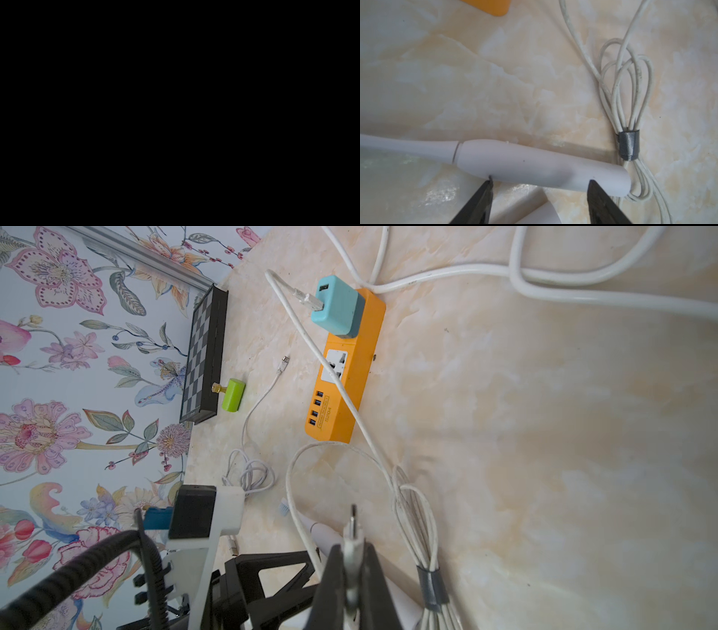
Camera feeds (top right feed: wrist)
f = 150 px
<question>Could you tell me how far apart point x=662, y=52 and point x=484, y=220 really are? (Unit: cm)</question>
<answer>21.5 cm.</answer>
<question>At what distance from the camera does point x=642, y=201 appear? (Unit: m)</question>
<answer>0.161 m.</answer>
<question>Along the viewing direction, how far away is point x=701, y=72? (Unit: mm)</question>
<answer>183 mm.</answer>
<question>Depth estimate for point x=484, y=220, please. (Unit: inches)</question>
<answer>3.4 in.</answer>
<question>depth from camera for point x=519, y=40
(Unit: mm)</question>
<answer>114 mm.</answer>
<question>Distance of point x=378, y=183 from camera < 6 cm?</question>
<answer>No.</answer>
